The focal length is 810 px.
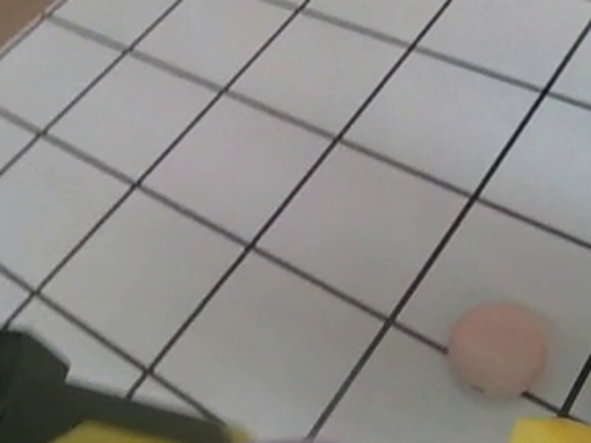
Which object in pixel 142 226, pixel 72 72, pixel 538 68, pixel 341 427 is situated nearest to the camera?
pixel 341 427

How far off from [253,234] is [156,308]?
7.7cm

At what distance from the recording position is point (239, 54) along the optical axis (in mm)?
618

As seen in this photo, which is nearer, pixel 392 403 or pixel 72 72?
pixel 392 403

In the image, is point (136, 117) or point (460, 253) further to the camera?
point (136, 117)

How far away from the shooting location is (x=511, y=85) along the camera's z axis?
1.845 feet

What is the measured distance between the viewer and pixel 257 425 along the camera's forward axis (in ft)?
1.456

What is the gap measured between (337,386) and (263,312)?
0.209ft

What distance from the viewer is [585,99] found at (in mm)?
546

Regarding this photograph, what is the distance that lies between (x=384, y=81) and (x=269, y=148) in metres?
0.098

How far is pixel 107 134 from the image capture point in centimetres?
58.6

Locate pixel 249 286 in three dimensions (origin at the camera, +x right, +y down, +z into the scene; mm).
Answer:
(-29, 39, 495)

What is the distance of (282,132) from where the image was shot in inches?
22.23

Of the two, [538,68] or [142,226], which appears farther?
[538,68]

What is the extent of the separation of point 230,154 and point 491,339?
21.8cm

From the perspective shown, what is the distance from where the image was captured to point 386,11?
623 mm

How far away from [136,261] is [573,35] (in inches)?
13.46

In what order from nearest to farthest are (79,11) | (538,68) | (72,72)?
1. (538,68)
2. (72,72)
3. (79,11)

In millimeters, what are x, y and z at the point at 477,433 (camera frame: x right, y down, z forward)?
(91, 107, 428)

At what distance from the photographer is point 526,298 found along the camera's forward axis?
46.9cm

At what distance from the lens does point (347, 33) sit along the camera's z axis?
0.613 metres

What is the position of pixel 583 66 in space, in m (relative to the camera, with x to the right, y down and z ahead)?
(0.195, -0.106, 0.563)

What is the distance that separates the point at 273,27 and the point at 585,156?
0.824ft
